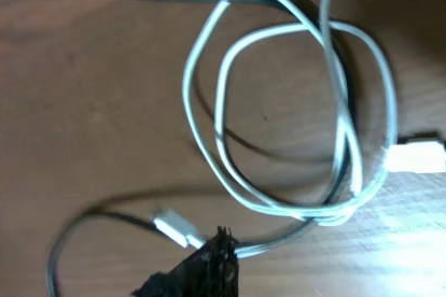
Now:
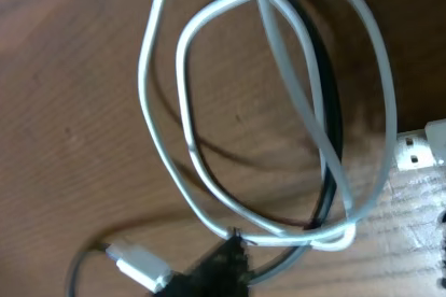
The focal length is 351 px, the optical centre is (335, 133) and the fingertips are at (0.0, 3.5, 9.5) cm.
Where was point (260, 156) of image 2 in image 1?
[277, 149]
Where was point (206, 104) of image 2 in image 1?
[237, 104]
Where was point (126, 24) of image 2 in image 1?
[178, 30]
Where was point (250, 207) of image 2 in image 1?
[262, 189]
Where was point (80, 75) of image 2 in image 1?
[119, 64]
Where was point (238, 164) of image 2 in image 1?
[257, 153]
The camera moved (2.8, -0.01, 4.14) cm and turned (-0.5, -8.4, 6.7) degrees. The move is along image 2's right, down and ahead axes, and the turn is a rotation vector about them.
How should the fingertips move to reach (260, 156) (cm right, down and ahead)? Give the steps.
In image 1: (277, 149)
Lens distortion: small
Without the rotation = (277, 149) rotated by (0.5, 8.4, -6.7) degrees = (331, 149)
Disparity in x = 331 - 260 = 71 px
Pixels from centre = 331 - 335 = -4 px
Depth = (focal length * move right - pixels from centre * move ahead) / disparity = (351 * 2.8 - (-4) * 4.14) / 71 = (982.8 - (-16.56)) / 71 = 999.36 / 71 = 14.1 cm
Right of the camera = (x - centre x) * depth / focal length = (260 - 335) * 14.1 / 351 = -3.0 cm
Down from the camera = (y - centre y) * depth / focal length = (156 - 133) * 14.1 / 351 = 0.9 cm
Offset = (right, down, depth) - fingertips = (-3.0, 0.9, 14.1) - (0.0, 3.5, 9.5) = (-3.0, -2.6, 4.6) cm
If I closed now, would that point be between the fingertips? no
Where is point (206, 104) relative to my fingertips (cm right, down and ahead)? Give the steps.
In image 1: (237, 104)
Lens distortion: small
Without the rotation = (237, 104) rotated by (0.5, 8.4, -6.7) degrees = (288, 110)
Disparity in x = 288 - 206 = 82 px
Pixels from centre = 288 - 335 = -47 px
Depth = (focal length * move right - pixels from centre * move ahead) / disparity = (351 * 2.8 - (-47) * 4.14) / 82 = (982.8 - (-194.58)) / 82 = 1177.38 / 82 = 14.4 cm
Right of the camera = (x - centre x) * depth / focal length = (206 - 335) * 14.4 / 351 = -5.3 cm
Down from the camera = (y - centre y) * depth / focal length = (104 - 133) * 14.4 / 351 = -1.2 cm
Offset = (right, down, depth) - fingertips = (-5.3, -1.2, 14.4) - (0.0, 3.5, 9.5) = (-5.3, -4.7, 4.9) cm
If I closed now, would that point be between the fingertips? no
